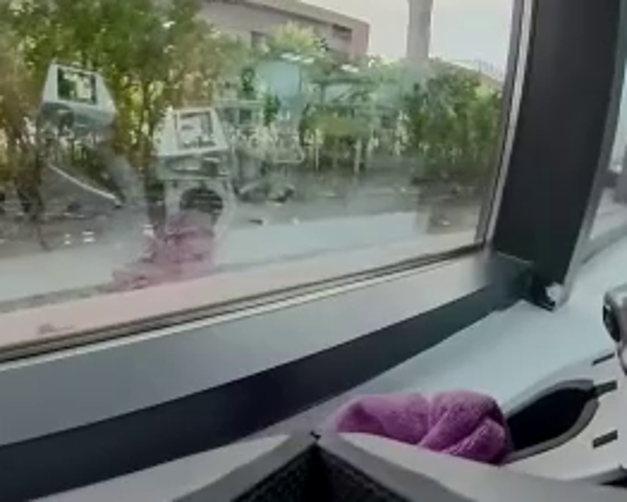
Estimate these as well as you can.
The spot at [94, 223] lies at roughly 21.5 centimeters from the camera.
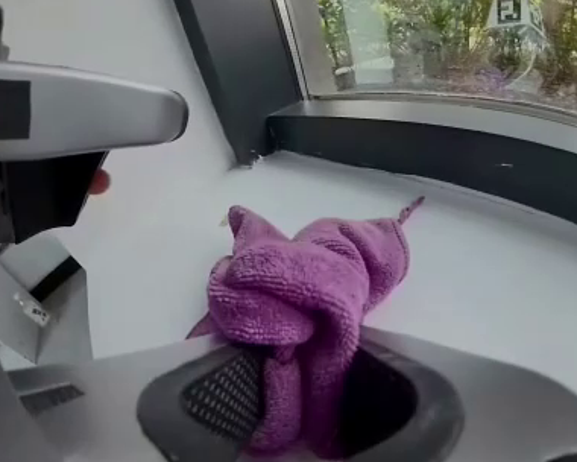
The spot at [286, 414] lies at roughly 8.4 centimeters from the camera.
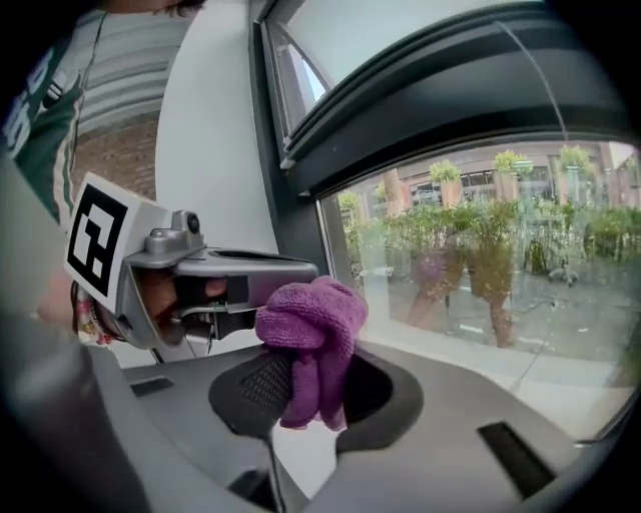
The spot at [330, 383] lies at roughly 7.7 centimeters from the camera.
